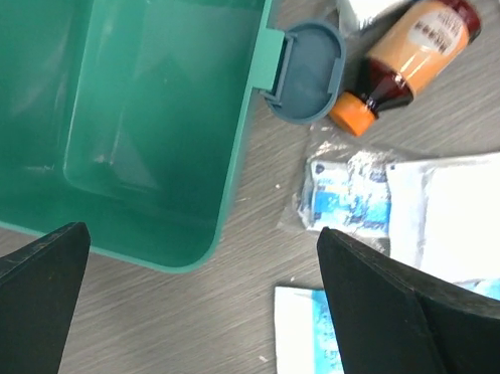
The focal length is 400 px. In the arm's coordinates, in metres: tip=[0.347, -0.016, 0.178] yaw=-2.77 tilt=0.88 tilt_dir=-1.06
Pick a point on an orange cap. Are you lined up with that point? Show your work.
Orange cap: pixel (351, 115)
Where the gripper would land, going straight down: (217, 221)
Gap right in the image ≈ 0.078 m
Gap up in the image ≈ 0.064 m
Image right, in the arm's axes = (cos(yaw), sin(yaw)) = (cos(-2.77), sin(-2.77)) = (-0.932, -0.363)
Image up, in the arm's axes = (-sin(yaw), cos(yaw)) = (0.363, -0.932)
Move = gap right × image right + gap up × image up = 0.078 × (-0.932, -0.363) + 0.064 × (0.363, -0.932) = (-0.049, -0.088) m
New position = tip + move = (0.347, -0.016) + (-0.049, -0.088) = (0.298, -0.104) m
Length of the move = √((-0.049)² + (-0.088)²) = 0.101 m
Lined up (within 0.02 m)? 0.101 ≥ 0.02, so no
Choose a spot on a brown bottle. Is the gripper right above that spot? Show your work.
Brown bottle: pixel (439, 27)
Where the gripper would land, going straight down: (217, 221)
Gap right in the image ≈ 0.126 m
Gap up in the image ≈ 0.115 m
Image right, in the arm's axes = (cos(yaw), sin(yaw)) = (cos(-2.77), sin(-2.77)) = (-0.932, -0.363)
Image up, in the arm's axes = (-sin(yaw), cos(yaw)) = (0.363, -0.932)
Move = gap right × image right + gap up × image up = 0.126 × (-0.932, -0.363) + 0.115 × (0.363, -0.932) = (-0.076, -0.153) m
New position = tip + move = (0.347, -0.016) + (-0.076, -0.153) = (0.271, -0.169) m
Length of the move = √((-0.076)² + (-0.153)²) = 0.171 m
Lined up (within 0.02 m)? 0.171 ≥ 0.02, so no
